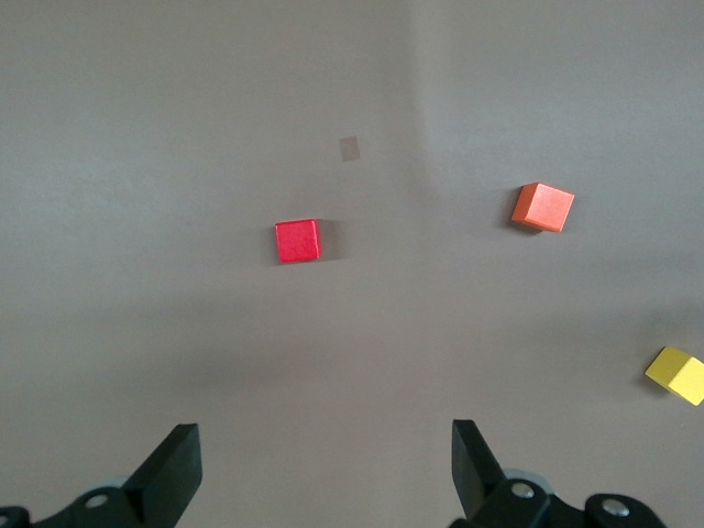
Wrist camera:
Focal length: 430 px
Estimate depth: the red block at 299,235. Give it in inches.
It's 20.8 in away.
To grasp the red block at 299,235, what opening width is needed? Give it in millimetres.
Somewhere near 54 mm.
